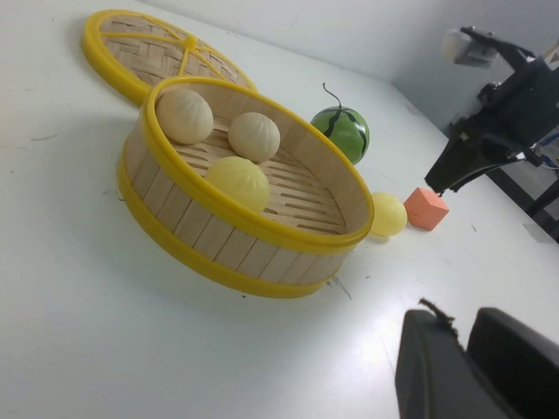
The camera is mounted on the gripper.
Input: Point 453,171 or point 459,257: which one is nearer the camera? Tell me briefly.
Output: Out of point 453,171 and point 459,257, closest to the camera is point 453,171.
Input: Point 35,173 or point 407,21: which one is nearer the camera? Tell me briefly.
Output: Out of point 35,173 and point 407,21, closest to the camera is point 35,173.
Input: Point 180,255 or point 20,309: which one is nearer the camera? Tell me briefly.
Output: Out of point 180,255 and point 20,309, closest to the camera is point 20,309.
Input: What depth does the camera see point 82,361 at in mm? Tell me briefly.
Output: The camera is separated from point 82,361 by 284 mm.
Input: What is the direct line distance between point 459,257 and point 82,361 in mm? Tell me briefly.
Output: From point 459,257 to point 82,361 it is 495 mm.
